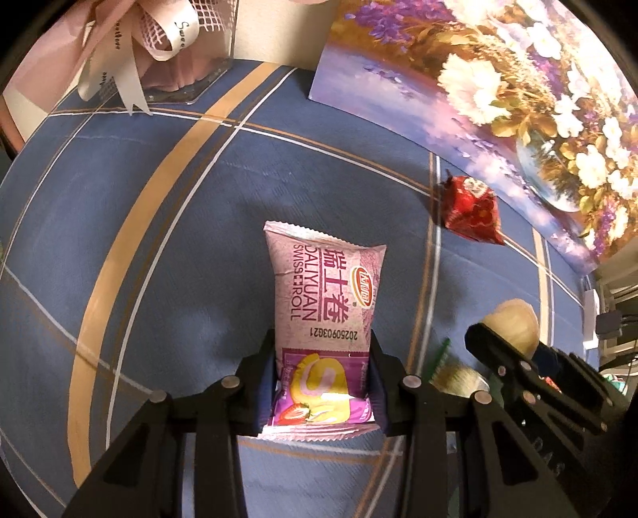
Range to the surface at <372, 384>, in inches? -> Estimated at 3.6 inches.
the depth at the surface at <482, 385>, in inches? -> Close to 5.7 inches.
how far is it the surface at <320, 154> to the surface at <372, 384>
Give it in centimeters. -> It's about 18.6 centimeters.
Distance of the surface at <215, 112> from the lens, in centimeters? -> Around 19.2 centimeters.
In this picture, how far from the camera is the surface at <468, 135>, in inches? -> Roughly 7.9 inches from the viewpoint.
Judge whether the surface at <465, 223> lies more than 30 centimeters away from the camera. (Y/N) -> N
